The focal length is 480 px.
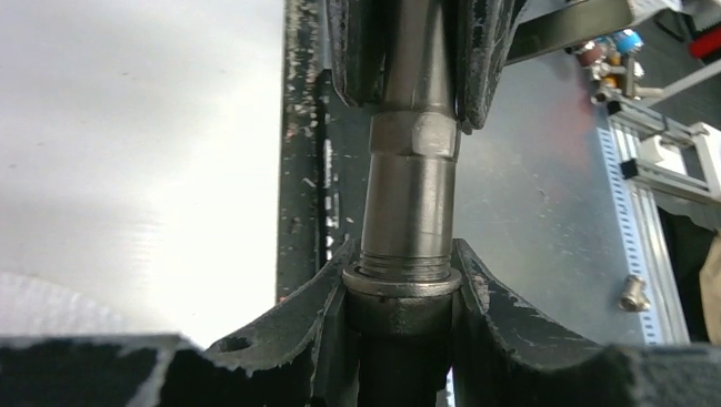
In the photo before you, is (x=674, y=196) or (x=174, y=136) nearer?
(x=174, y=136)

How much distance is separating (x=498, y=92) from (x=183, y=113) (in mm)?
387

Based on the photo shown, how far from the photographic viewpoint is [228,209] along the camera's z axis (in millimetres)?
381

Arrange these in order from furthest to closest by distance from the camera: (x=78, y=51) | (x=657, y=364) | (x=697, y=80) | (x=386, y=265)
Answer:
(x=697, y=80)
(x=78, y=51)
(x=386, y=265)
(x=657, y=364)

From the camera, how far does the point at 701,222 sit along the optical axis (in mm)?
907

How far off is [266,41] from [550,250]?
0.39m

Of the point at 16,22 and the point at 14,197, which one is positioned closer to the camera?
the point at 14,197

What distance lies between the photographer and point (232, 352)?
0.235 feet

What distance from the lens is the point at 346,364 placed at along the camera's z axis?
96 mm

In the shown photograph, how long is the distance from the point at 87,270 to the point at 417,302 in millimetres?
288

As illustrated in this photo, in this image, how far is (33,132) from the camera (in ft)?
1.08

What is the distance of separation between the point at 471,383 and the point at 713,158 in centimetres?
97.5

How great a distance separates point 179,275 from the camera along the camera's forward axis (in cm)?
35.0

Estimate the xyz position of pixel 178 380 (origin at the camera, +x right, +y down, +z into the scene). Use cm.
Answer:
(-1.3, 1.3, 3.6)

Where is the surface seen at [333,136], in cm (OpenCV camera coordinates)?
(-2.3, -6.2, 44.6)

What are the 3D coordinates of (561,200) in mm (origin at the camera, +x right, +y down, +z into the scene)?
(262, -4, 600)

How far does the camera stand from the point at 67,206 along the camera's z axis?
0.33m

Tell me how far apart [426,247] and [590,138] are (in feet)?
2.22

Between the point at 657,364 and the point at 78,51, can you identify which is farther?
the point at 78,51

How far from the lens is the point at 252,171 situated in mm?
401

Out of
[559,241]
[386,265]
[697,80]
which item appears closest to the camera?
[386,265]

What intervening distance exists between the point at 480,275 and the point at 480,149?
461mm

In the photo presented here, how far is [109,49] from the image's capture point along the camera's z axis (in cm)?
37.0
